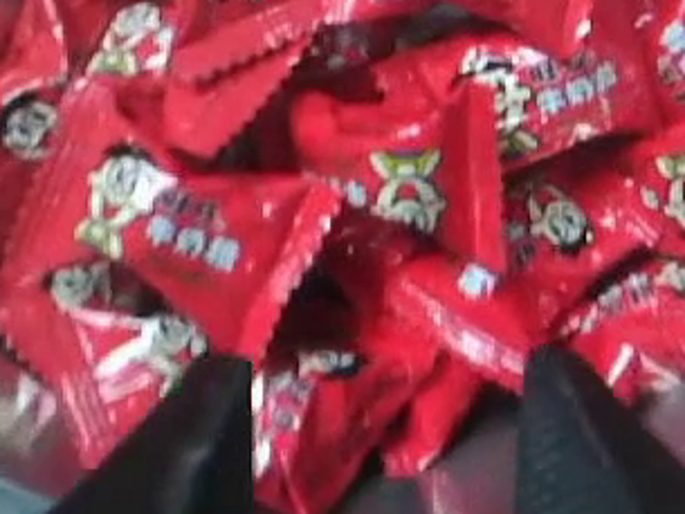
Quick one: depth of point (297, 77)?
17.5 centimeters
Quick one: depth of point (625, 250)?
17.8 centimeters
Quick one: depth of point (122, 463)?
9.4 centimeters
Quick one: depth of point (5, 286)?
18.7 centimeters
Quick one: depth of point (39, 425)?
18.0 centimeters
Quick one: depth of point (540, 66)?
16.5 centimeters
